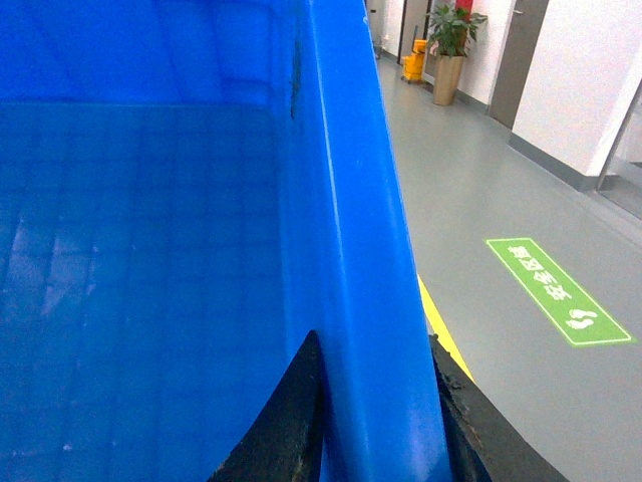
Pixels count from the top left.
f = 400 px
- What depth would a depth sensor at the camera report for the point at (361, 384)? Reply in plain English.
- From the look of it, the point at (361, 384) is 6.8 cm from the camera.
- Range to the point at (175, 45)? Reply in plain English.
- In camera coordinates, the point at (175, 45) has a depth of 23.1 cm.
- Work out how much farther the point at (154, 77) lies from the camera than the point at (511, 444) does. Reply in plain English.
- The camera's distance to the point at (154, 77) is greater than its distance to the point at (511, 444) by 18.4 cm.
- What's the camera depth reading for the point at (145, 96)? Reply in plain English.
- The point at (145, 96) sits 26.0 cm from the camera.
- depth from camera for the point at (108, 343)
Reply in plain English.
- The distance between the camera and the point at (108, 343) comes out to 20.9 cm.
